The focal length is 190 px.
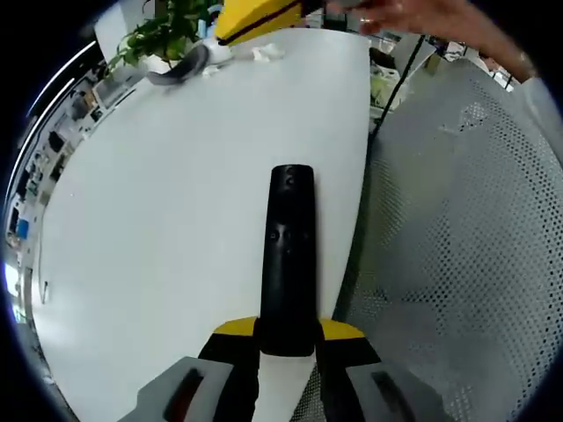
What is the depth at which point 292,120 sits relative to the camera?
20.2 centimetres

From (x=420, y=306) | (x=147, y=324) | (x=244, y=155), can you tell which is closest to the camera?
(x=420, y=306)

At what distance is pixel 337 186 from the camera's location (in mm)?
163

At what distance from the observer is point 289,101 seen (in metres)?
0.22

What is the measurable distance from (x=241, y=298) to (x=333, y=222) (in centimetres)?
9.4

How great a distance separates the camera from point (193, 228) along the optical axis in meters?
0.15

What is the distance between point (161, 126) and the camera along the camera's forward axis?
22.8cm

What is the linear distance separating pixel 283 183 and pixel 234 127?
0.14 meters

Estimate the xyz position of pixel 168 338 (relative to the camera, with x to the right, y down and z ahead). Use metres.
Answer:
(-0.108, 0.098, 0.114)

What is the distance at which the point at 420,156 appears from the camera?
0.12 metres

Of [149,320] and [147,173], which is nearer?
[149,320]

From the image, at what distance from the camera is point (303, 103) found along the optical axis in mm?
219

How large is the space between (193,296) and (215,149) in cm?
15.7

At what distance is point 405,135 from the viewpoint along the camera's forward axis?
14.1cm

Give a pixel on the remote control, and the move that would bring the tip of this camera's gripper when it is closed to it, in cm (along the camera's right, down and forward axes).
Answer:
(290, 255), offset (0.2, -3.2, -0.9)

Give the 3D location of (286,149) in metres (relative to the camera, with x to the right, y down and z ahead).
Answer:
(-0.006, -0.080, 0.182)

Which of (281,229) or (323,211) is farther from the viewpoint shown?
(323,211)

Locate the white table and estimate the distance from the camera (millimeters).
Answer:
(176, 220), 156 millimeters

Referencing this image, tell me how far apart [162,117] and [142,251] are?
266 mm
